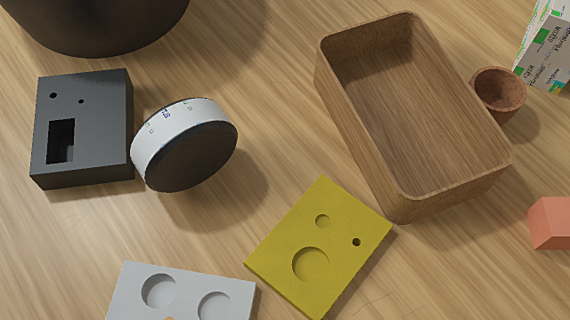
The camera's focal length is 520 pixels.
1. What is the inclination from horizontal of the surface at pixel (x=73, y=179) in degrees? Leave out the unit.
90
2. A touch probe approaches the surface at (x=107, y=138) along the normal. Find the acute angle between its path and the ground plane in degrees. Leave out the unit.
90
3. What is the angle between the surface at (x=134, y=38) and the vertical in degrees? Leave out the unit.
11
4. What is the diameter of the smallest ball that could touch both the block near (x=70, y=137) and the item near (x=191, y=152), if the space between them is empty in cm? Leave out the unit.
1
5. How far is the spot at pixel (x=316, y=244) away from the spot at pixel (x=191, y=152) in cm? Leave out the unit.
13
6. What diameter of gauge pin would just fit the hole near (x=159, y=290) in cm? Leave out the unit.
3
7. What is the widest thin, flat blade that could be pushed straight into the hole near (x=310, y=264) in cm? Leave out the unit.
3
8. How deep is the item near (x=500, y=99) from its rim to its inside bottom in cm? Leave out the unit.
3
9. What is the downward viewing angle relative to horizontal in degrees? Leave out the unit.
62
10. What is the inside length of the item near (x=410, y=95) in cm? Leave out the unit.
17
